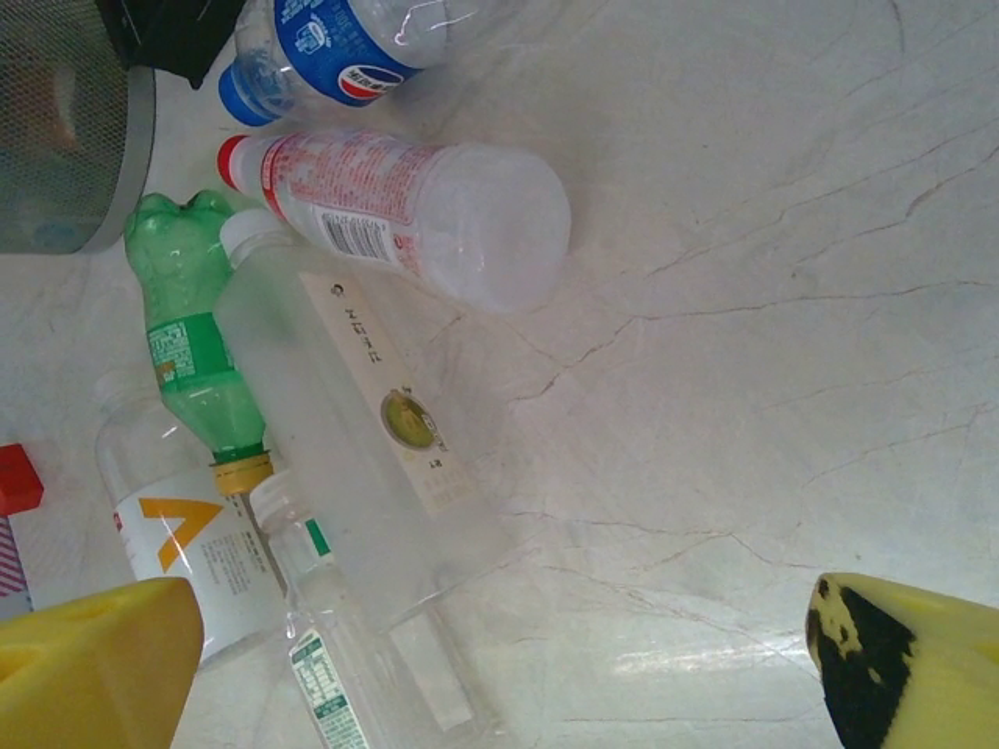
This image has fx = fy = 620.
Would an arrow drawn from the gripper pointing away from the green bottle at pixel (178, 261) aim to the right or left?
Right
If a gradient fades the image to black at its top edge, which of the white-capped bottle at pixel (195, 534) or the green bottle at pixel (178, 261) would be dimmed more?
The green bottle
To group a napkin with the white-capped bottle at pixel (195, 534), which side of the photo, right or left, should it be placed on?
Left
